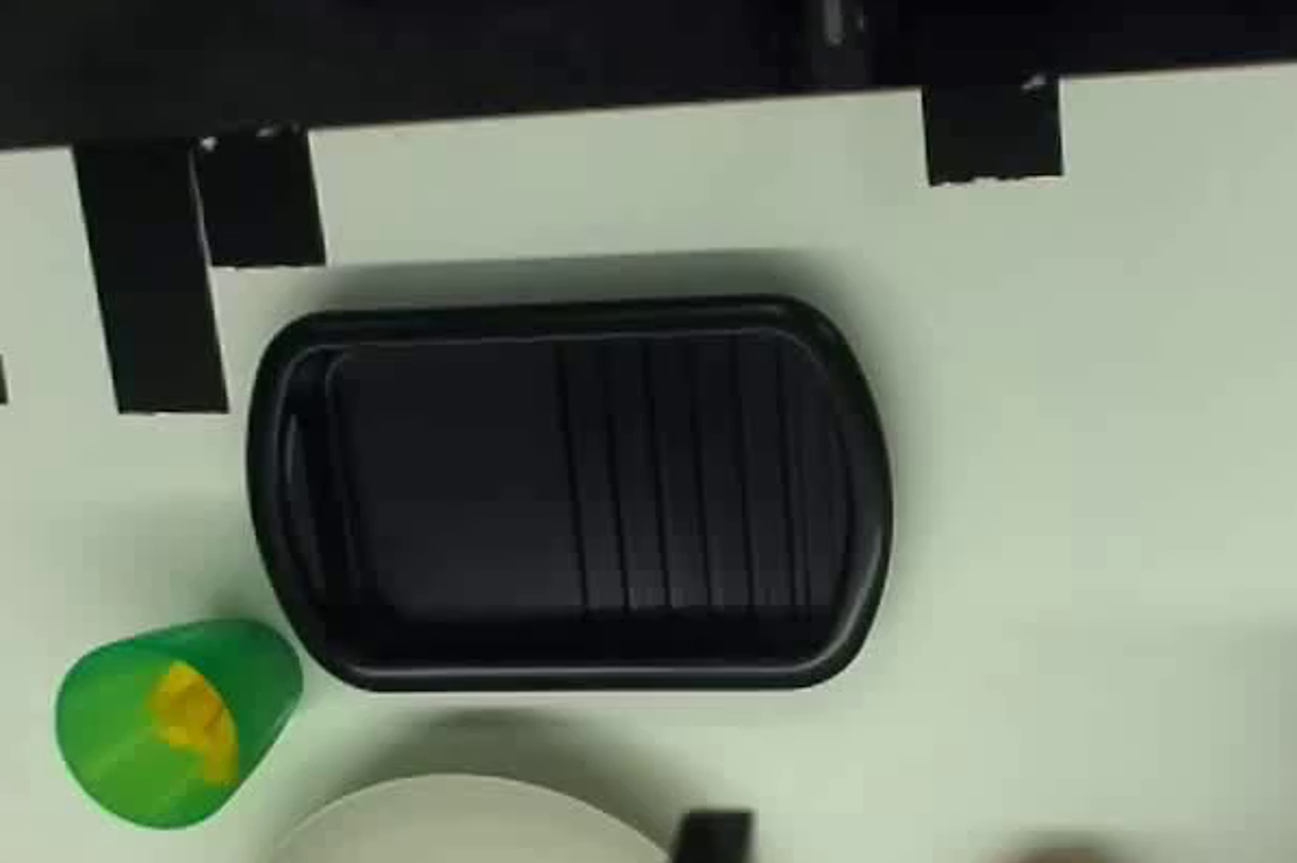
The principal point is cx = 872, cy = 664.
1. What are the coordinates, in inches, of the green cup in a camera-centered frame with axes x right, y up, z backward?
(-10.9, -0.6, -24.9)
